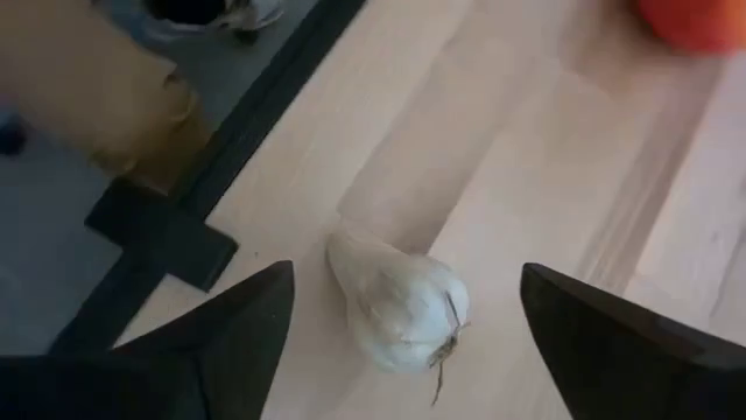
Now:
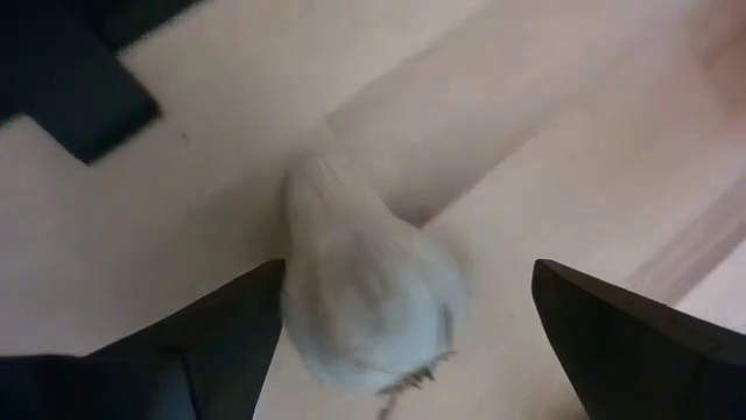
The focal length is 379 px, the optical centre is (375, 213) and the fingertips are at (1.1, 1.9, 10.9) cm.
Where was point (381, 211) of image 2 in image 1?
[390, 250]
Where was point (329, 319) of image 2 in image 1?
[377, 322]
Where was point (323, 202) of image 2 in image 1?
[352, 259]
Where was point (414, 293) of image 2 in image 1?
[423, 290]
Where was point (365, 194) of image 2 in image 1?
[376, 244]
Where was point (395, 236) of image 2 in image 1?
[402, 262]
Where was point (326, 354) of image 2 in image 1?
[383, 344]
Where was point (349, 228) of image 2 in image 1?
[373, 268]
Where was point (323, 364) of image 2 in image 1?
[383, 352]
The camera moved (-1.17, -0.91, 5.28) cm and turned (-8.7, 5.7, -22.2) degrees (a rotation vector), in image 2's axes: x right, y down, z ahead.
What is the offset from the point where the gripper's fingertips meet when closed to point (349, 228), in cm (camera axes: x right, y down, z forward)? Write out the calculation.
In image 1: (373, 268)
Lens distortion: small
With the camera's turn undone = (373, 268) rotated by (8.7, -5.7, 22.2) degrees = (327, 200)
Shift in y = 200 − 228 = -28 px
Pixels from centre = 200 − 213 = -13 px
Depth = (focal length × move down − pixels from centre × move ahead) / shift = (379 × (-0.91) − (-13) × 5.28) / (-28) = (-344.89 − (-68.64)) / (-28) = -276.25 / (-28) = 9.9 cm
Right of the camera = (x − centre x) × depth / focal length = (349 − 375) × 9.9 / 379 = -0.7 cm
Down from the camera = (y − centre y) × depth / focal length = (228 − 213) × 9.9 / 379 = 0.4 cm
From the fingertips = (right, down, depth) − fingertips = (-0.7, 0.4, 9.9) − (1.1, 1.9, 10.9) = (-1.8, -1.5, -1.0) cm
Would the fingertips close on that exact spot? maybe
